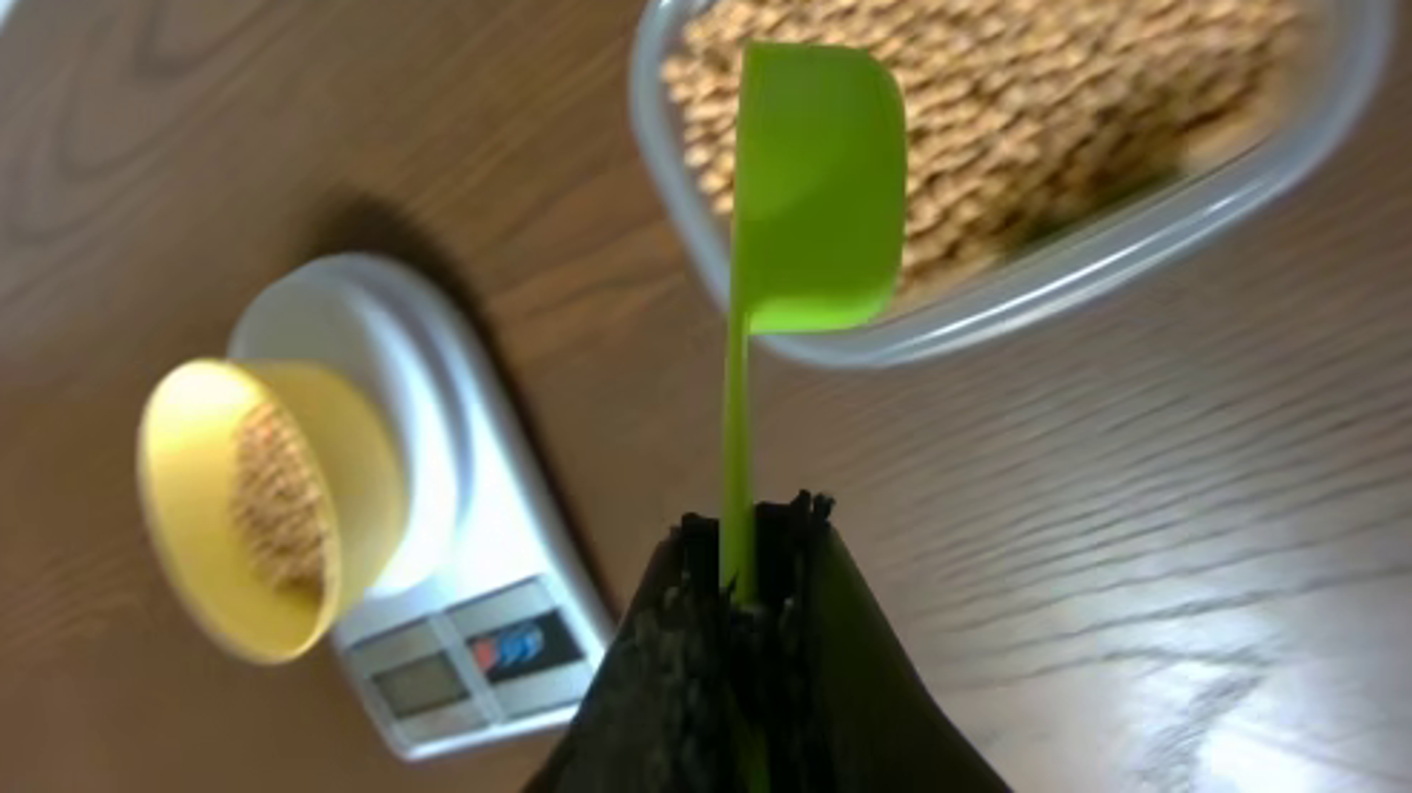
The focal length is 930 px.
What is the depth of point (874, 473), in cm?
31.0
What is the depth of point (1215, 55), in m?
0.21
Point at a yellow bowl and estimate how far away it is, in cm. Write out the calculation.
Location: (262, 619)
Edge pixels: (272, 362), (272, 662)
Size in pixels = 662 - 362 = 300 px
Physical size ≈ 11.9 cm
Depth = focal length · physical size / size in pixels = 930 · 11.9 / 300 = 36.9 cm
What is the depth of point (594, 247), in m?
0.35
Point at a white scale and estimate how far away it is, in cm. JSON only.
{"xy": [474, 639], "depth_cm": 39.1}
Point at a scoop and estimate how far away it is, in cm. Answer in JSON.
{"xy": [823, 150], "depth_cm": 12.7}
